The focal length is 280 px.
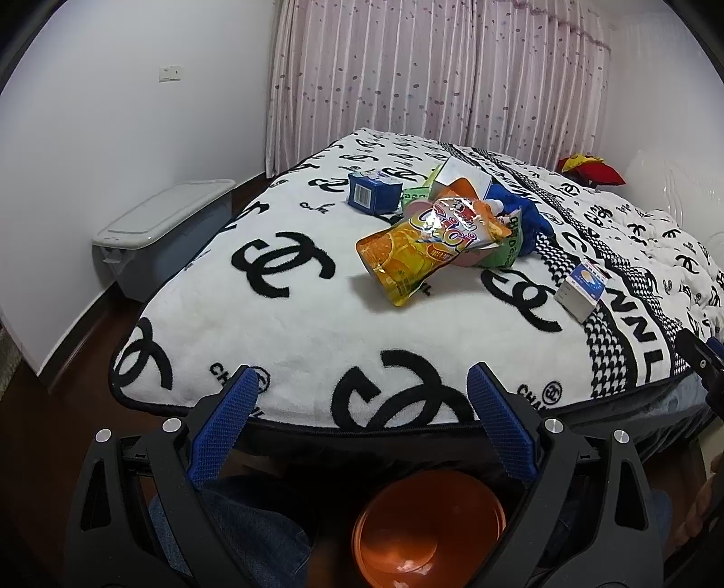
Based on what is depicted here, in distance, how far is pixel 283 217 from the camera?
370mm

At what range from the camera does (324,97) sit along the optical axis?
1.947 metres

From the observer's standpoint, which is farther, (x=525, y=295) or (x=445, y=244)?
(x=525, y=295)

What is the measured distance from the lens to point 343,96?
1932mm

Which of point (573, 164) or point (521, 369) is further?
point (573, 164)

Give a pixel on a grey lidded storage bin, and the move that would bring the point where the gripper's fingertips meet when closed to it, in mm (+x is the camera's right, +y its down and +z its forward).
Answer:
(163, 235), offset (-738, -248, 686)

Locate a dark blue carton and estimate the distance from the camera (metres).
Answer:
[373,192], 0.373 metres

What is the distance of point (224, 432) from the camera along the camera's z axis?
0.078m

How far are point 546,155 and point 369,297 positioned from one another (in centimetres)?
265.7

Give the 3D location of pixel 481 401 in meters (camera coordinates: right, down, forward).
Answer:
(0.046, 0.043, 0.098)

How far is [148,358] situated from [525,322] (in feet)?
1.260

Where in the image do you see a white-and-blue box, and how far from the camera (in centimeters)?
(582, 290), 25.3 centimeters

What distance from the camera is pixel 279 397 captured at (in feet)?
0.702

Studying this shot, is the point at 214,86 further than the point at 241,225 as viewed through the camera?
Yes

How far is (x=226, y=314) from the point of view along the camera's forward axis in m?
0.239

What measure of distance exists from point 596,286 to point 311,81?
8.253ft

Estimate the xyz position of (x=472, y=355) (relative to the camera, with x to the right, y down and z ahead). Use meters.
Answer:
(0.095, 0.054, 0.229)

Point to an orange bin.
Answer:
(428, 529)

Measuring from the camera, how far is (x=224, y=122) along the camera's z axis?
1502 mm

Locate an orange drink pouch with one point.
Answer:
[426, 244]

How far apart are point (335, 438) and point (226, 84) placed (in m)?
2.118

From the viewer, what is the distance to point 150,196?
3.494 ft
